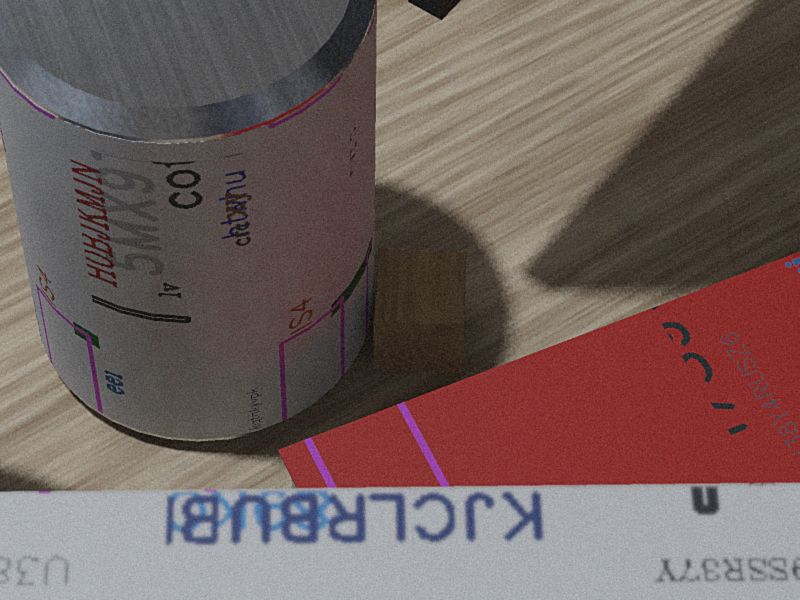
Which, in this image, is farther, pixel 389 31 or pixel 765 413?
pixel 389 31

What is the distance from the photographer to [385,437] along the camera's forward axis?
489 mm

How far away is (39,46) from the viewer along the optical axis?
17.07 inches

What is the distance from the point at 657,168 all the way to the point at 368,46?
131 millimetres

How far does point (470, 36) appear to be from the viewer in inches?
22.89

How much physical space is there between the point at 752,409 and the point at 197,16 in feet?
0.470

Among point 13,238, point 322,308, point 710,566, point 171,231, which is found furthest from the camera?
point 13,238

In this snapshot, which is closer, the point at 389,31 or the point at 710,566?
the point at 710,566

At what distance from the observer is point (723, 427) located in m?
0.492

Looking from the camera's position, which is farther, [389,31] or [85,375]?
[389,31]

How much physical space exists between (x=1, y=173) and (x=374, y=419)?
4.73 inches

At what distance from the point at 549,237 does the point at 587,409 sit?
0.065 m

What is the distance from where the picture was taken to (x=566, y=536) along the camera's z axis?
0.266 metres

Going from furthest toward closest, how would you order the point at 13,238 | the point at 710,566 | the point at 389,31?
1. the point at 389,31
2. the point at 13,238
3. the point at 710,566

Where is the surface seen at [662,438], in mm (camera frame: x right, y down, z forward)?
(53, 28, 490)

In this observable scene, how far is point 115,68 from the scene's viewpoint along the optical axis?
431 mm

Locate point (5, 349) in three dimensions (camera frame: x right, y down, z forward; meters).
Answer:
(-0.086, 0.011, 0.528)

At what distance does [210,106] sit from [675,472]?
127mm

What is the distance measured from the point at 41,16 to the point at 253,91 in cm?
4.3

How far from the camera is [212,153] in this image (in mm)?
431

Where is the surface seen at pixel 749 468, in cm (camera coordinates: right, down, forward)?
(7.0, 3.4, 48.6)

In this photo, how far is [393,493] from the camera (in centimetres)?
26.9

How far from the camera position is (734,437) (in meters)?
0.491
